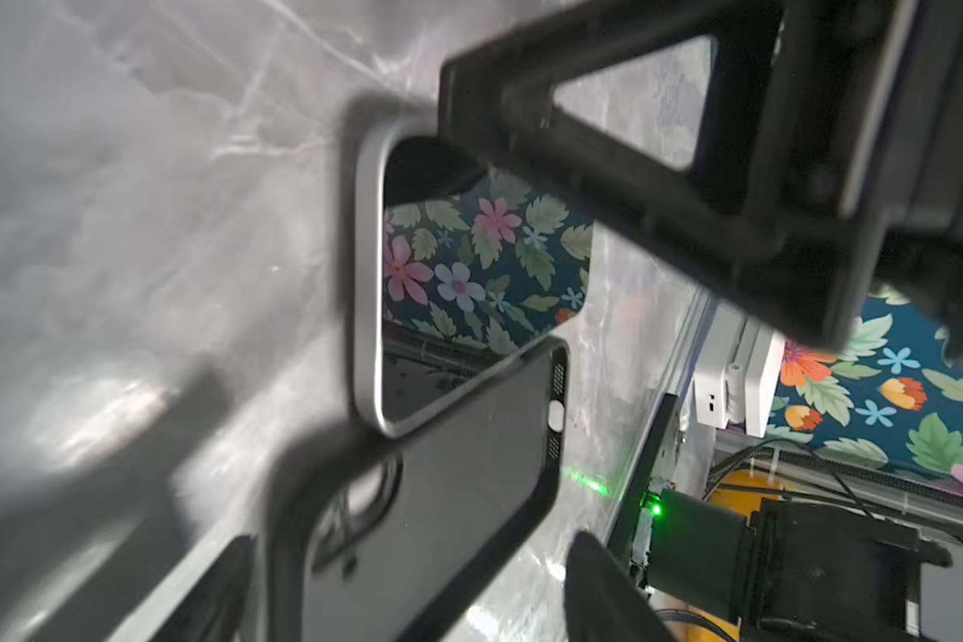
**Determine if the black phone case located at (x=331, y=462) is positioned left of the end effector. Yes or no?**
yes

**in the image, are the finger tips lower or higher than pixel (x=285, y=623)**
higher

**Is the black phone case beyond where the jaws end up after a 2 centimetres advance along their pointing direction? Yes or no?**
yes

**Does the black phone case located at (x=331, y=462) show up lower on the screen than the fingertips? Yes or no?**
no

